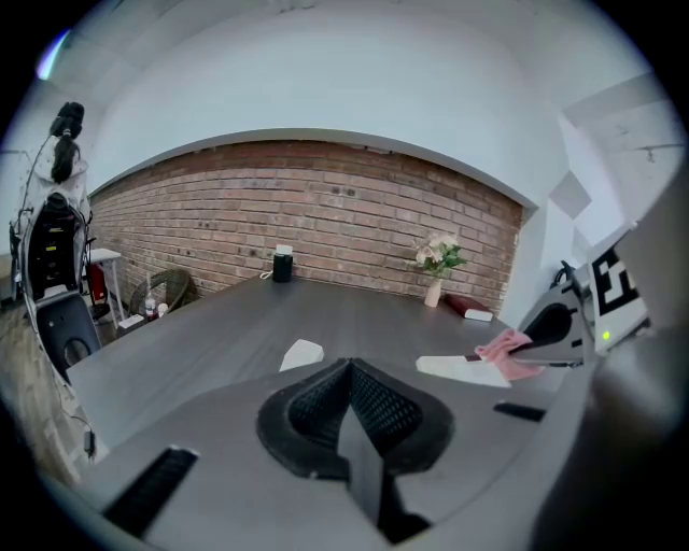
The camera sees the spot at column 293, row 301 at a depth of 50.6 centimetres.
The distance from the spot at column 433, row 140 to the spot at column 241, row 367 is 95.1 centimetres.
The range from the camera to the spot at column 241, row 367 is 21.5 centimetres.
